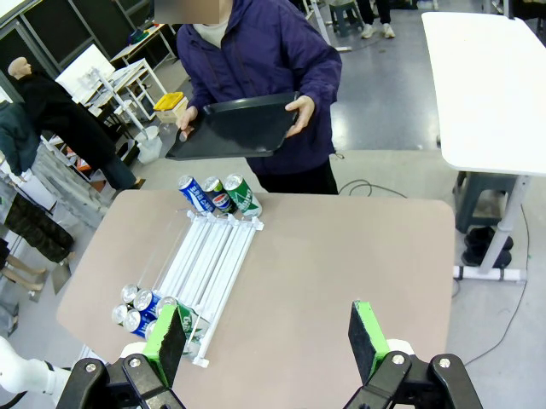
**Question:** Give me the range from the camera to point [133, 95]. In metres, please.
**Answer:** 3.151 metres

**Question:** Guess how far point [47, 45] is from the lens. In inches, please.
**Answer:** 115.8 inches

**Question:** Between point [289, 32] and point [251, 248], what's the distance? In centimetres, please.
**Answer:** 57.0 centimetres

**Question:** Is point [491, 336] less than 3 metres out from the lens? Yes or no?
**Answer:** Yes

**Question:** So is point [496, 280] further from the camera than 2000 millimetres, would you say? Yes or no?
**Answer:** No

